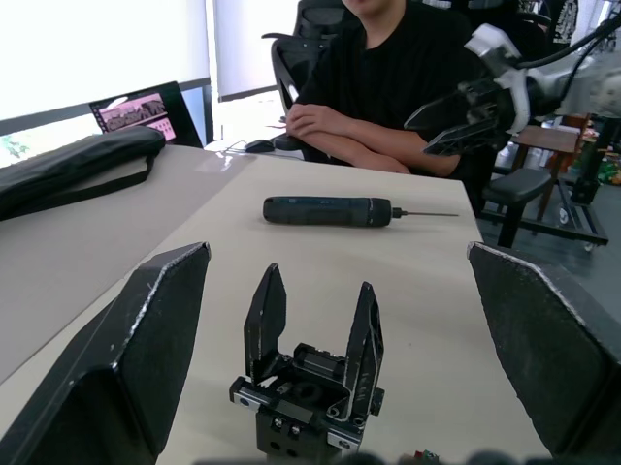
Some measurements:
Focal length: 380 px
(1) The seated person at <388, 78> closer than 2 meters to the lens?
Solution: yes
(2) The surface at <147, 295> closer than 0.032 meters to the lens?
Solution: no
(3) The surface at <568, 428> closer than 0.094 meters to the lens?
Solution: yes
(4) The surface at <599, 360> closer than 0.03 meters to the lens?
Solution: no
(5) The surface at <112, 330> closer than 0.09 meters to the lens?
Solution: yes
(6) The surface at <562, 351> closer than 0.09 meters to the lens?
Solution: yes
